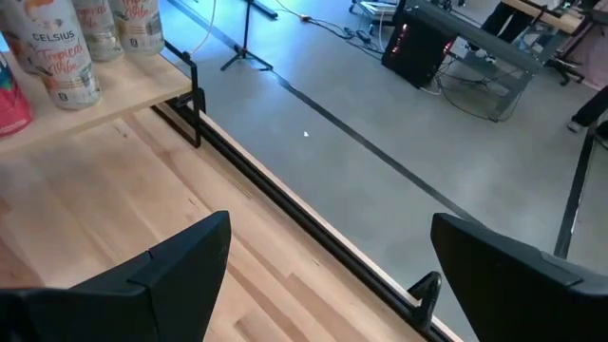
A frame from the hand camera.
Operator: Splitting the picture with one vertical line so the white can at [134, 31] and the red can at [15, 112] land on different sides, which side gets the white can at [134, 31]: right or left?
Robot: right
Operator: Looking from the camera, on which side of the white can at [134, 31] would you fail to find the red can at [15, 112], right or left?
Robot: right
